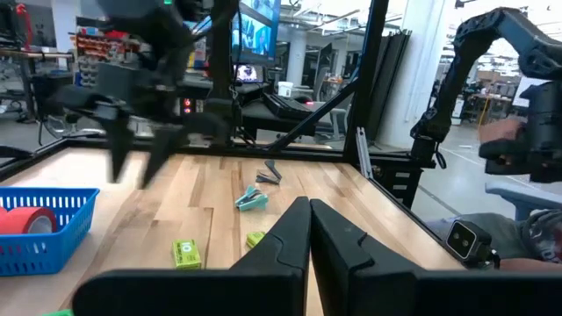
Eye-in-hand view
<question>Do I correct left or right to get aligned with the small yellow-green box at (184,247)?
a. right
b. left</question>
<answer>b</answer>
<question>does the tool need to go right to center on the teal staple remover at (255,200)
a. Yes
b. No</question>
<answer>b</answer>
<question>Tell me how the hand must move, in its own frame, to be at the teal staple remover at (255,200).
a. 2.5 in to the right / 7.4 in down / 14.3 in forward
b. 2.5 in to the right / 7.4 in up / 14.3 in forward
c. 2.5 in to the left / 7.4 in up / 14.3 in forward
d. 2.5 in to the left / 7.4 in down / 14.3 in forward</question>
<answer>d</answer>
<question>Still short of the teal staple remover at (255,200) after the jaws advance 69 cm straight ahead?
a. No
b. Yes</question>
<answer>a</answer>
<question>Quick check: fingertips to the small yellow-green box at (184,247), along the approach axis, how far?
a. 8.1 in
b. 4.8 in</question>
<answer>a</answer>
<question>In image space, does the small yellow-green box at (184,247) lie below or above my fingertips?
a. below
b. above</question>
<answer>a</answer>
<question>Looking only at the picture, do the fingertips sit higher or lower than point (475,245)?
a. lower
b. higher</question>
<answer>b</answer>
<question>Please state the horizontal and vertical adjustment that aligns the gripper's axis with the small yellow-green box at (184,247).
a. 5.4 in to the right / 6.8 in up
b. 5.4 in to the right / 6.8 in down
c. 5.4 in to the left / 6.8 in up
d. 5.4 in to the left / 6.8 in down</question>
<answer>d</answer>
